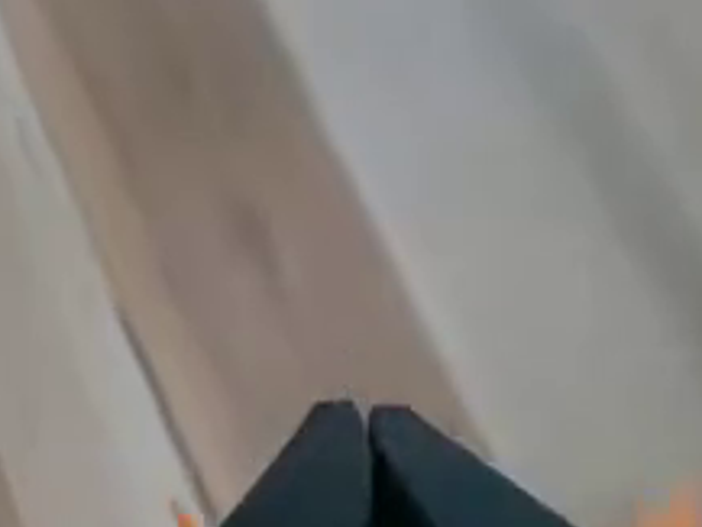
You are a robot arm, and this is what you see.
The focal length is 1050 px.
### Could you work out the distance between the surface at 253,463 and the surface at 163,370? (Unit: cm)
2.1 cm

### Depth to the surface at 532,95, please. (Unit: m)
0.174 m

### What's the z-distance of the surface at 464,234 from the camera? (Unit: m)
0.170 m

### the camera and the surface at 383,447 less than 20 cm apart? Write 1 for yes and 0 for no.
1

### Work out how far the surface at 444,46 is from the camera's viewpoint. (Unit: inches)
7.0 in

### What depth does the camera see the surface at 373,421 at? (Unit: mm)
103 mm

